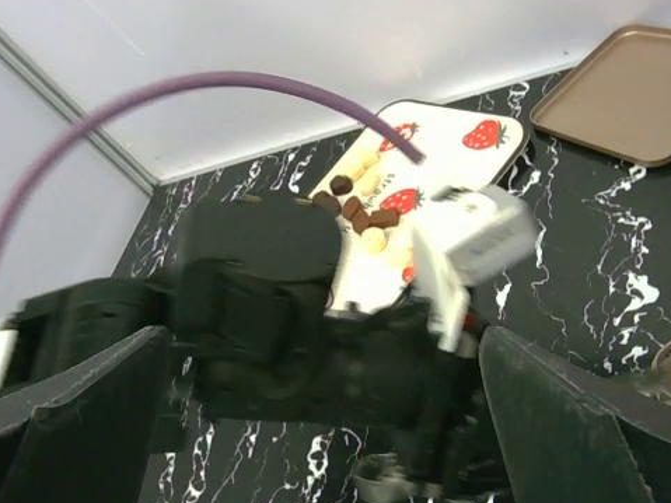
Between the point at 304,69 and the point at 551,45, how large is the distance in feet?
1.162

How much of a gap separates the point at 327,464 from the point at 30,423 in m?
0.503

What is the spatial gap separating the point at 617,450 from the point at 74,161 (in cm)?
110.8

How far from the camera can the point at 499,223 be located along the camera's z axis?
0.241 metres

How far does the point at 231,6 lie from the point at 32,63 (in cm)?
42.0

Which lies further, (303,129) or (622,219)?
(303,129)

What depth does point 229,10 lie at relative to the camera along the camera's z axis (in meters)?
0.796

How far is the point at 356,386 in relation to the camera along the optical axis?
0.265 meters

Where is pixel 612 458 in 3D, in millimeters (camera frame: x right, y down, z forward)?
(41, 31, 81)

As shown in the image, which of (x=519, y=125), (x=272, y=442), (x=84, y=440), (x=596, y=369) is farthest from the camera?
(x=519, y=125)

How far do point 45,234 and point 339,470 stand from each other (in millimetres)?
716

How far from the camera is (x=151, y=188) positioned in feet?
3.748

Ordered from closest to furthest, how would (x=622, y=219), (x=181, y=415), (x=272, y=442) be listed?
(x=181, y=415)
(x=622, y=219)
(x=272, y=442)

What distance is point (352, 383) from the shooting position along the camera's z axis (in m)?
0.264

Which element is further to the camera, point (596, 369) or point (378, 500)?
point (596, 369)

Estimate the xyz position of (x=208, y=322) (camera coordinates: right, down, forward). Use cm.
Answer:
(-5.2, 2.9, 22.3)

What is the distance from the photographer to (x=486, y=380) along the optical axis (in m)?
0.144

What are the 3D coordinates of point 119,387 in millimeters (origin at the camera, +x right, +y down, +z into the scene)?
(-45, 29, 114)

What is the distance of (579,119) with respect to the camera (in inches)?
25.87

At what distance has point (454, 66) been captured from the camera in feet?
2.608

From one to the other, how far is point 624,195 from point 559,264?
0.100 meters

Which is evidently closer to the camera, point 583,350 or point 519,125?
point 583,350

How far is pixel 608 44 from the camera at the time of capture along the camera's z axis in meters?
0.700
